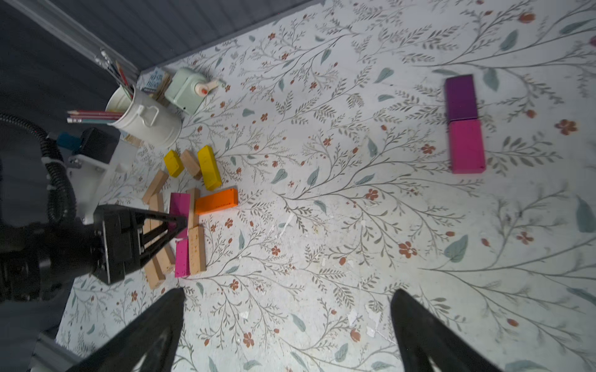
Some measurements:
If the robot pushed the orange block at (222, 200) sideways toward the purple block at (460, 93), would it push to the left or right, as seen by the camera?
right
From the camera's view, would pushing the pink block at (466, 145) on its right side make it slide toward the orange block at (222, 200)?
yes
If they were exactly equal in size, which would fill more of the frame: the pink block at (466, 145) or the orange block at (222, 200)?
the pink block
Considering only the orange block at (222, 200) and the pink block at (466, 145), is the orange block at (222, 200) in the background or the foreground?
the background
